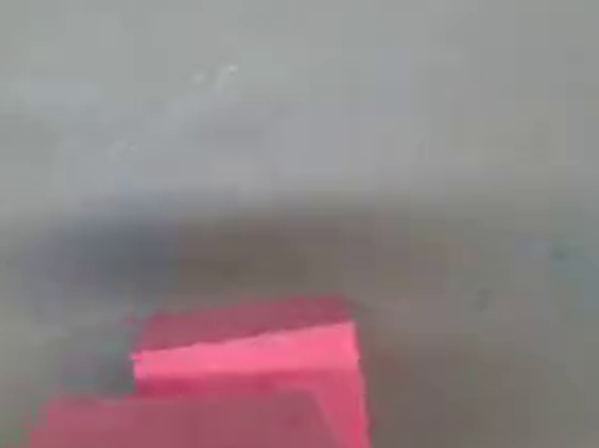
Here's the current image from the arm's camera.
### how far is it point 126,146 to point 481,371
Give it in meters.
0.144m.

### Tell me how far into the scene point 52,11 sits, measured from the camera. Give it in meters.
0.273m.

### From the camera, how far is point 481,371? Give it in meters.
0.293m.

